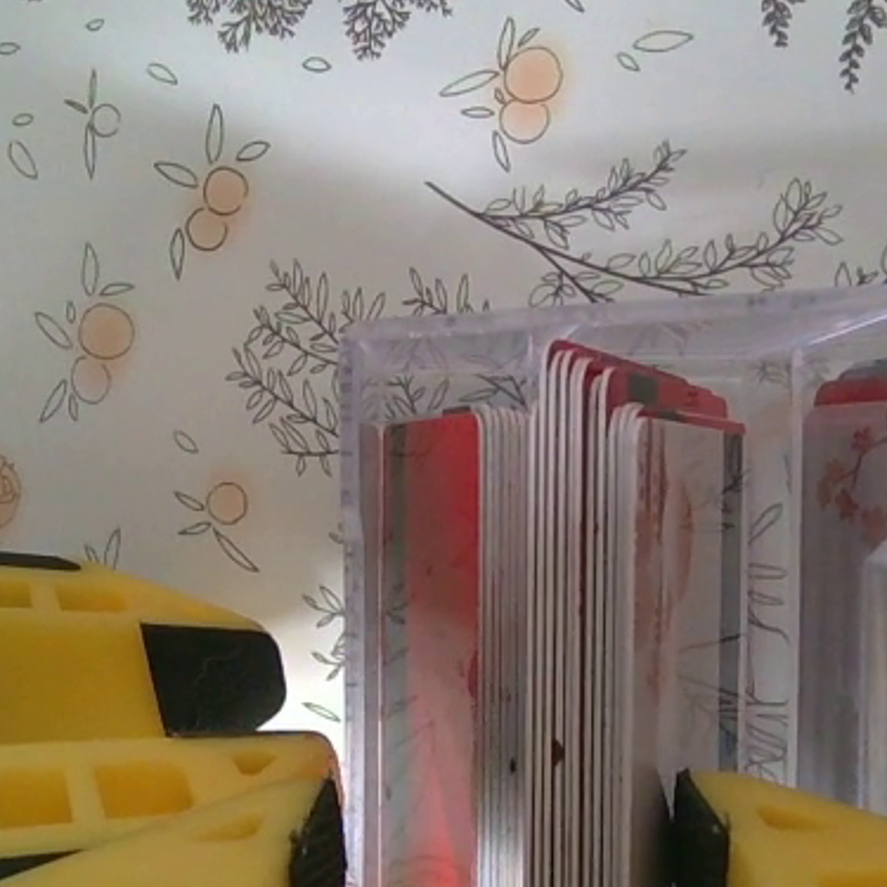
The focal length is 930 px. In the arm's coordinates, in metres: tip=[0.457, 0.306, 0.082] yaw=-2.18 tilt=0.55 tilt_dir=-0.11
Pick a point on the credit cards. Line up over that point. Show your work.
Credit cards: at (561, 677)
Going straight down, the gripper lands at: (523, 798)
Error right in the image ≈ 0.008 m
Error up in the image ≈ 0.017 m
Image right, in the arm's axes = (cos(yaw), sin(yaw)) = (cos(-2.18), sin(-2.18)) = (-0.572, -0.820)
Image up, in the arm's axes = (-sin(yaw), cos(yaw)) = (0.820, -0.572)
Move = error right · image right + error up · image up = 0.008 · (-0.572, -0.820) + 0.017 · (0.820, -0.572) = (0.009, -0.016) m
New position = tip + move = (0.457, 0.306) + (0.009, -0.016) = (0.466, 0.290) m
Distance to move = √(0.009² + (-0.016)²) = 0.018 m
Lined up to begin with (within 0.02 m)? 0.018 < 0.02, so yes
